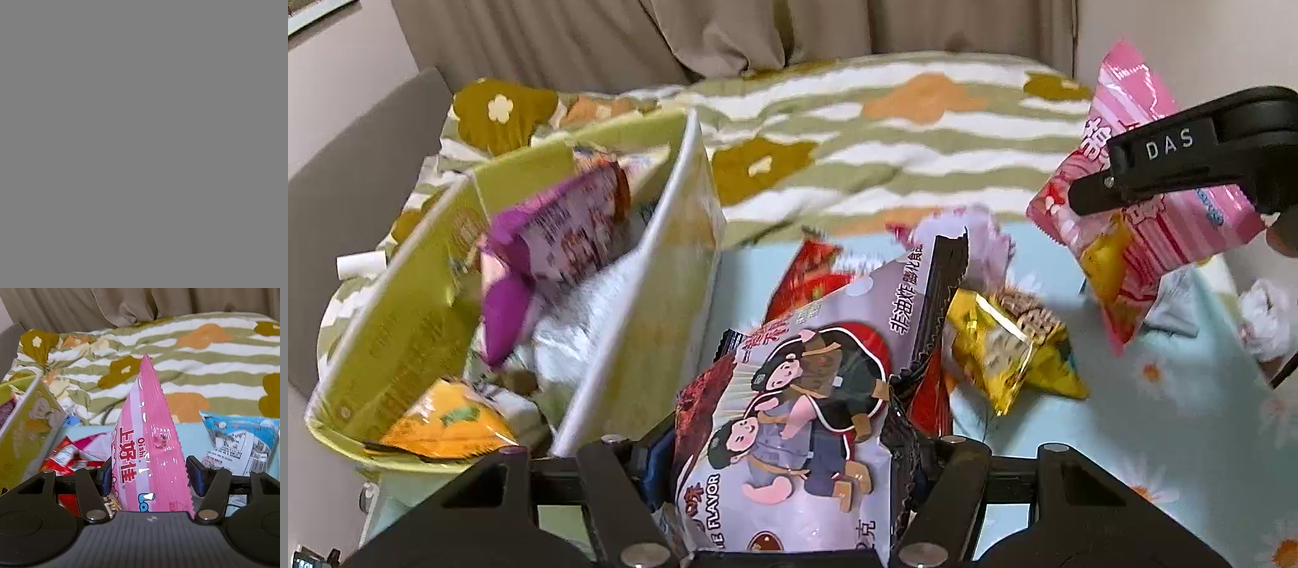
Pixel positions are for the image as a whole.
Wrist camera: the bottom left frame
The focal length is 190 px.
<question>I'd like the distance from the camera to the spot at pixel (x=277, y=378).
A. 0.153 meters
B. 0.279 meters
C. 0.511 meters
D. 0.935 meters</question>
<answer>C</answer>
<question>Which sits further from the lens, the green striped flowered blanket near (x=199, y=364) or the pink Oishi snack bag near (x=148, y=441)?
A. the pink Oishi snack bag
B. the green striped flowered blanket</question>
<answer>B</answer>
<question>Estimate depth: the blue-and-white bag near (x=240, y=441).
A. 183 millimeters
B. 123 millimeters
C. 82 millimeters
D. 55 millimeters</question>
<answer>A</answer>
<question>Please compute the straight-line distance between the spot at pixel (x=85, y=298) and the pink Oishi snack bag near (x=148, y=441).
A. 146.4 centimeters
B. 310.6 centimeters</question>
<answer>A</answer>
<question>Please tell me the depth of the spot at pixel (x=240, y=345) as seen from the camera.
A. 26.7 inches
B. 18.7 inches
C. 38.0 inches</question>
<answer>A</answer>
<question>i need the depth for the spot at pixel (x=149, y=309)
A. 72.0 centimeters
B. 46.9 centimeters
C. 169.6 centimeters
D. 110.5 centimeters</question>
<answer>D</answer>
